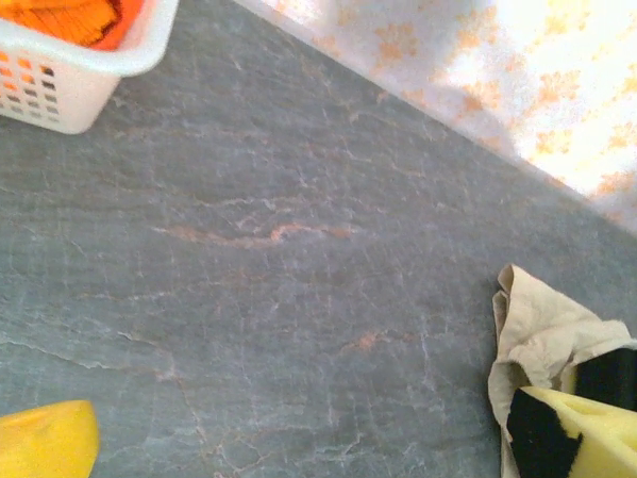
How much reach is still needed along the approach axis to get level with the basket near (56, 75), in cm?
roughly 17.1 centimeters

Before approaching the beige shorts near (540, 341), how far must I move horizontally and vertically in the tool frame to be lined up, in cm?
right 21.2 centimeters / down 15.6 centimeters

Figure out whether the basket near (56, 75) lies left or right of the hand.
left

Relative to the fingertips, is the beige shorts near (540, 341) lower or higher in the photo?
higher

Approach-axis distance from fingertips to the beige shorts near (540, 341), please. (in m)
roughly 0.233 meters

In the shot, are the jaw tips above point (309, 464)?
yes

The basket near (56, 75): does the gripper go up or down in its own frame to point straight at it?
up

